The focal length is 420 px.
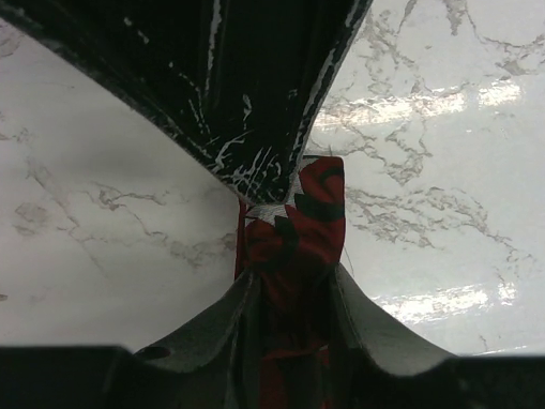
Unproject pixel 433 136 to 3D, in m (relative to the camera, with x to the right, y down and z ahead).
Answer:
(0.062, -0.026, 0.158)

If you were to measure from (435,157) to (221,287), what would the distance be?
9.6cm

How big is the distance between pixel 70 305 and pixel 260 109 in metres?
0.12

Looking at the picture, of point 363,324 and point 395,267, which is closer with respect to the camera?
point 363,324

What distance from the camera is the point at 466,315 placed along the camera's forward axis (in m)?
0.16

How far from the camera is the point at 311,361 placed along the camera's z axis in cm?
14.8

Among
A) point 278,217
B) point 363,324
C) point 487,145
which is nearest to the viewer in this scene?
point 363,324

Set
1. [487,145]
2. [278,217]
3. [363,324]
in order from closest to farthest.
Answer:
[363,324] < [278,217] < [487,145]

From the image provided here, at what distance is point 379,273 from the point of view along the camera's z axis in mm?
160

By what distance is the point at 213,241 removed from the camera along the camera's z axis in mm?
161

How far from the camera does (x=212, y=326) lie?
3.58 inches

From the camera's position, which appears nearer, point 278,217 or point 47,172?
point 278,217

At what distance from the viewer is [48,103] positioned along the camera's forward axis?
6.37 inches

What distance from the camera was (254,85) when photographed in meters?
0.09

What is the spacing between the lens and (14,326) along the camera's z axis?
6.45 inches

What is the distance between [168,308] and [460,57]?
0.484 ft

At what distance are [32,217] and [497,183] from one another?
17.8cm

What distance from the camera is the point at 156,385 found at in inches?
1.75

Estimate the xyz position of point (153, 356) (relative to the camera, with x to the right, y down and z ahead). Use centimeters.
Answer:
(-2.0, 2.6, 7.2)

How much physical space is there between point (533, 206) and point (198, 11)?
145 mm

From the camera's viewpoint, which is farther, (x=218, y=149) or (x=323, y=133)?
(x=323, y=133)

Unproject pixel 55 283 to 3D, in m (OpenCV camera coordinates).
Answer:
(-0.082, 0.030, 0.163)

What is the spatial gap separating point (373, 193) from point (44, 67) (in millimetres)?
131
